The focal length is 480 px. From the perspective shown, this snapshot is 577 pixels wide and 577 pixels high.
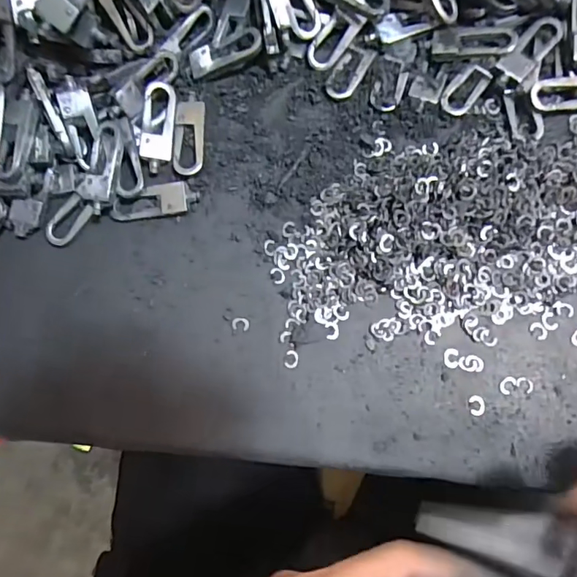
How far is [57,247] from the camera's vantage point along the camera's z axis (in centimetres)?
23.5

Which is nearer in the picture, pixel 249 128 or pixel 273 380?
pixel 273 380

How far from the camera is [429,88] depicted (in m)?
0.233

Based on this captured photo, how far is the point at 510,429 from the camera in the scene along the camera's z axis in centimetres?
20.8

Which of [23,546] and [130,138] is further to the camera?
[23,546]

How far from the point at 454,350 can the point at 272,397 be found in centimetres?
8.4

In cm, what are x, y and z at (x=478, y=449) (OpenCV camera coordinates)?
(8.2, 7.0, 20.9)

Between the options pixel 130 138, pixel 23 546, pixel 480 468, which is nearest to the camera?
pixel 480 468

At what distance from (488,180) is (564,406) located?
10.4 centimetres

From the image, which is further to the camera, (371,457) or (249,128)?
(249,128)

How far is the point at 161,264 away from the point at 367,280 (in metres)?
0.099

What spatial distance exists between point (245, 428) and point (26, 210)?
14.9 centimetres

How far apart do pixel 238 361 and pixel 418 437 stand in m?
0.087

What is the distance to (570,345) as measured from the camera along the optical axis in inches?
8.40

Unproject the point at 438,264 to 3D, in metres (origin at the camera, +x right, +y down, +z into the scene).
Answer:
(0.068, -0.011, 0.220)

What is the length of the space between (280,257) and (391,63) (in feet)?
0.363

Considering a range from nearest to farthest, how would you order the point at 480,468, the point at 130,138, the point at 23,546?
the point at 480,468
the point at 130,138
the point at 23,546

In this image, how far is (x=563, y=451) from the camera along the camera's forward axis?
20.5 centimetres

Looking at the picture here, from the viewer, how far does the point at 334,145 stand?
0.775ft

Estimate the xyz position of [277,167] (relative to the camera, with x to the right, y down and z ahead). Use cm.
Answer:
(-0.6, -5.9, 23.6)

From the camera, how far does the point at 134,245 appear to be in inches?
9.35

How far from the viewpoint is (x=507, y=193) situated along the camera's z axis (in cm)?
21.5

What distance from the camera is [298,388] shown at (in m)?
0.218
